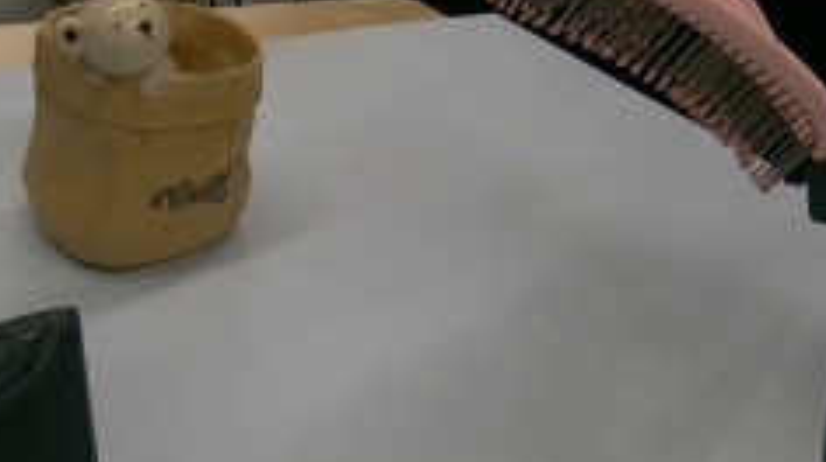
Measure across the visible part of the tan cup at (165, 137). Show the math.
True span ≈ 7.3 cm
Opposite edges: (34, 124), (246, 146)
Span in pixels = √((246 − 34)² + (146 − 124)²) = 213 px
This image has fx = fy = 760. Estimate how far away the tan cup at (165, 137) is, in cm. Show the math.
Depth = focal length × true span / span in pixels = 760 × 7.3 / 213 = 26.0 cm
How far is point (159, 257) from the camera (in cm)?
28.5
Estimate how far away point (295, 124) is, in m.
0.409
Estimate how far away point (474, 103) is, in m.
0.488
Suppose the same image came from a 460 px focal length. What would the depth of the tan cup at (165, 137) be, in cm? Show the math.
Depth = focal length × true span / span in pixels = 460 × 7.3 / 213 = 15.8 cm
